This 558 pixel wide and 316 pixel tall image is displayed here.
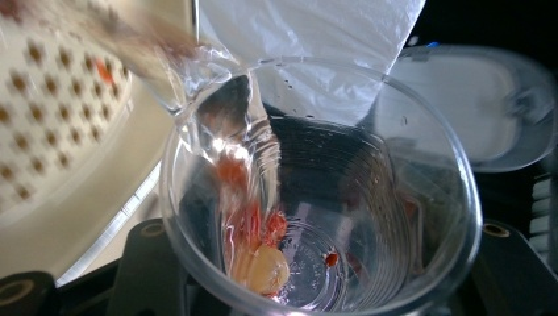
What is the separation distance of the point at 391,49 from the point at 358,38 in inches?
1.00

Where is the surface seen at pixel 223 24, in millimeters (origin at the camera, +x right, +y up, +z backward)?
(-45, 109, -233)

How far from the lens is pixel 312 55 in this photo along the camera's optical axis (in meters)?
0.23

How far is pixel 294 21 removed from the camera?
21.8 cm

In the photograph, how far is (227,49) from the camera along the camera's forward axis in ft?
0.82

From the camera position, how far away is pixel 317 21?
0.21 meters

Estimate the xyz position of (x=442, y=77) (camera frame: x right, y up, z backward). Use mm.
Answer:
(224, 110, -388)

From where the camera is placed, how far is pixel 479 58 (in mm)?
390

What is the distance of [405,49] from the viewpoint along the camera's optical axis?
411 millimetres

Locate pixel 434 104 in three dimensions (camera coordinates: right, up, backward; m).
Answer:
(0.206, 0.070, -0.375)

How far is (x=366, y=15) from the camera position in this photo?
0.20 m

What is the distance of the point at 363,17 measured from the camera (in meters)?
0.20

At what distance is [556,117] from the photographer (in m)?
0.34
